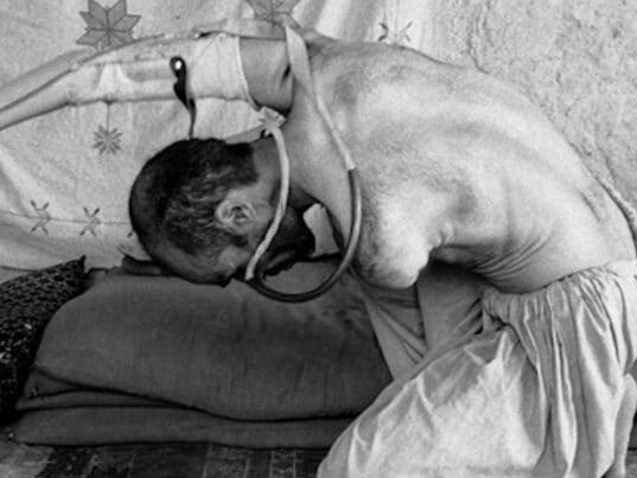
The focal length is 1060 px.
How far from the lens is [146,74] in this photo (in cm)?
194

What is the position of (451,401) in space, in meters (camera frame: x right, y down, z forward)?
(0.27, 0.33, 2.18)

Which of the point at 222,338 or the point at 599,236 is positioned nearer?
the point at 599,236

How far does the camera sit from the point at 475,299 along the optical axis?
242 centimetres

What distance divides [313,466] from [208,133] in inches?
52.1

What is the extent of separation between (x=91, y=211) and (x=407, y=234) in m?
1.77

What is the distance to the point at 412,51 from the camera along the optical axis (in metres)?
2.14

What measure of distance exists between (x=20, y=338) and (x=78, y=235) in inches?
31.2

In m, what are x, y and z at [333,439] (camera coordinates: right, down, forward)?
(0.04, 0.49, 2.60)

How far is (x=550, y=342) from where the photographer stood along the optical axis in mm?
2197

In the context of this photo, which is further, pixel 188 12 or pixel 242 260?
pixel 188 12

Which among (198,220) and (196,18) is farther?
(196,18)

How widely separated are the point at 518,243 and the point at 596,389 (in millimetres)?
342

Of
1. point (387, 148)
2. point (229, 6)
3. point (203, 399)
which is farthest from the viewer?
point (229, 6)

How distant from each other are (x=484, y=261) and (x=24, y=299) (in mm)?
1397

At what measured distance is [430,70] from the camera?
2.07 meters

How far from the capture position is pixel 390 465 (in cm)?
212

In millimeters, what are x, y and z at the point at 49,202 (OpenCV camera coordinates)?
(-886, -121, 3466)

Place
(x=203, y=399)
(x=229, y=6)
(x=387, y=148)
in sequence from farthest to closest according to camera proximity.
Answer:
1. (x=229, y=6)
2. (x=203, y=399)
3. (x=387, y=148)

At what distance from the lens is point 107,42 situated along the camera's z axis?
11.2ft

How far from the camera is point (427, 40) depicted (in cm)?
343

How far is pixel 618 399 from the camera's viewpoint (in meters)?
2.23

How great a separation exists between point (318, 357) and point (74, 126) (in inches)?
51.3
